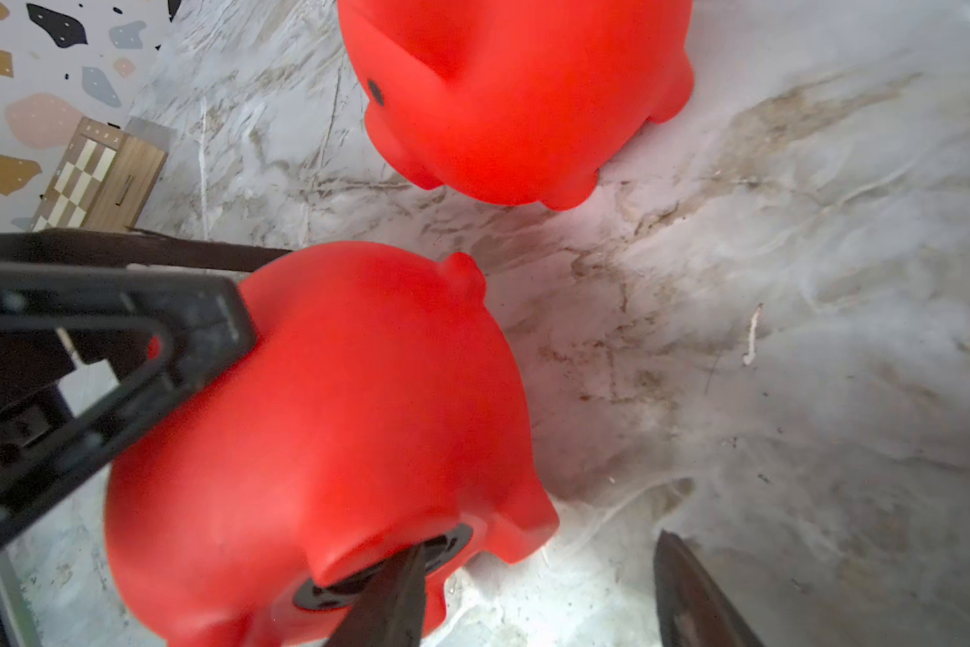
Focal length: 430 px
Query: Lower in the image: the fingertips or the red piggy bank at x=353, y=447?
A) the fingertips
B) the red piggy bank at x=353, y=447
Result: A
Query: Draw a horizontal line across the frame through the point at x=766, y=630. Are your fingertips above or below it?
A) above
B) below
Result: A
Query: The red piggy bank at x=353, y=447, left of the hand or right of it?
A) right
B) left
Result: B
